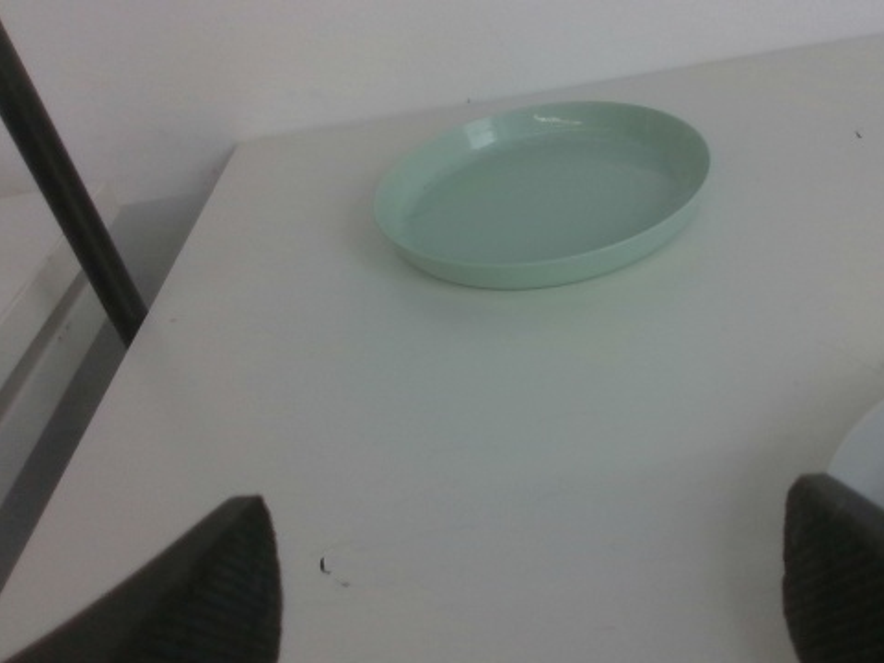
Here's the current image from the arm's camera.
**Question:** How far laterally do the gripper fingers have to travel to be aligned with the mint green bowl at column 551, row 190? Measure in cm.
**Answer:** 2.1 cm right

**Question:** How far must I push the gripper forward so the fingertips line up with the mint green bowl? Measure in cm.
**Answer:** 39.7 cm

